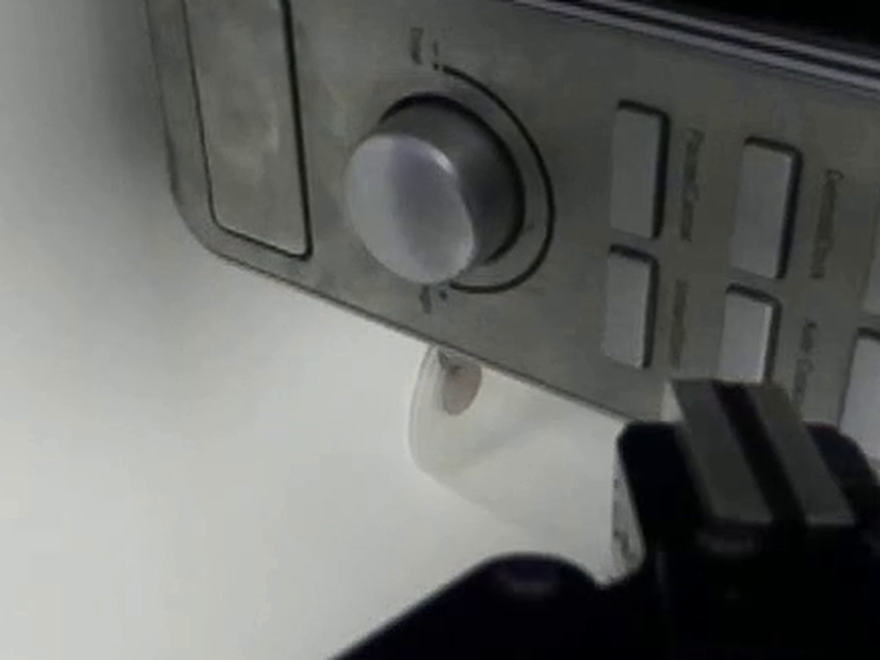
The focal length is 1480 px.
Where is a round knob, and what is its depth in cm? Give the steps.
Location: (431, 173)
Edge pixels: (378, 126), (486, 260)
Size in pixels = sqrt((486 - 378)**2 + (260 - 126)**2) = 172 px
True size ~ 2.8 cm
Distance from the camera = focal length * true size / size in pixels = 1480 * 2.8 / 172 = 24.1 cm
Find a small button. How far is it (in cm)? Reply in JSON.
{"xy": [765, 193], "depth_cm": 21.1}
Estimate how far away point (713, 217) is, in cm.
21.9
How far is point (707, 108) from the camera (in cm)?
21.1
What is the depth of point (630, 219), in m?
0.228
